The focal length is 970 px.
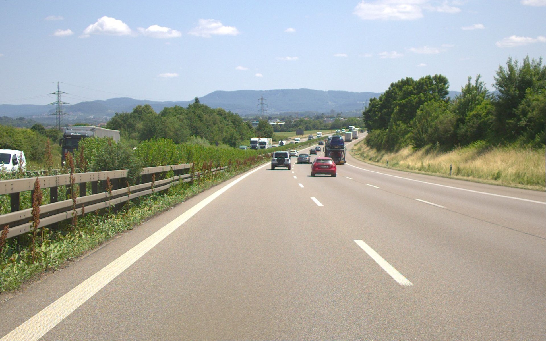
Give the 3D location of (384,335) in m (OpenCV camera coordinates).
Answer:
(0.98, 1.44, 8.36)

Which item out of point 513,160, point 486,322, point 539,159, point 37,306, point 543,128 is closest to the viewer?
point 486,322

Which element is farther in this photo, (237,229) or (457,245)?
(237,229)

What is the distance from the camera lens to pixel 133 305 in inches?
389

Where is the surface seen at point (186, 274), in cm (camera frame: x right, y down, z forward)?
(-108, 137, 1248)

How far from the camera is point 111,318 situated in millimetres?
9140

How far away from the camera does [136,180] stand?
79.8 feet

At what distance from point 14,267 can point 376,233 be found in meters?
9.59

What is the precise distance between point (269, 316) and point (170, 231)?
33.4 ft

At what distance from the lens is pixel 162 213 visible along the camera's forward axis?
23.7 m

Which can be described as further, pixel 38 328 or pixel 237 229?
pixel 237 229

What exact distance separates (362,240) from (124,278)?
6.64 meters

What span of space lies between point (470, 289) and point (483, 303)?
1.02 metres

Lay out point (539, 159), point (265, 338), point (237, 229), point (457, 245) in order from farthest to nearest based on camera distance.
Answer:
point (539, 159) > point (237, 229) > point (457, 245) > point (265, 338)

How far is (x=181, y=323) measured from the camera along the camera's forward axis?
8903 millimetres

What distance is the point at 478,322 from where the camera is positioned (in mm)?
9052

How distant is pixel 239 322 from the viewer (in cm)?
909

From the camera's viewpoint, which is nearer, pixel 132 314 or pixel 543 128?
pixel 132 314

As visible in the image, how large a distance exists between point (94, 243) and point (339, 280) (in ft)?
16.0

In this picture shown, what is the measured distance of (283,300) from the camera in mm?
10395

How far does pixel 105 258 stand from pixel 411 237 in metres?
6.74

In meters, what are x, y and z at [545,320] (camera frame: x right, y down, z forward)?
(2.60, 1.45, 9.25)

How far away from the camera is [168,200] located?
27.9 metres
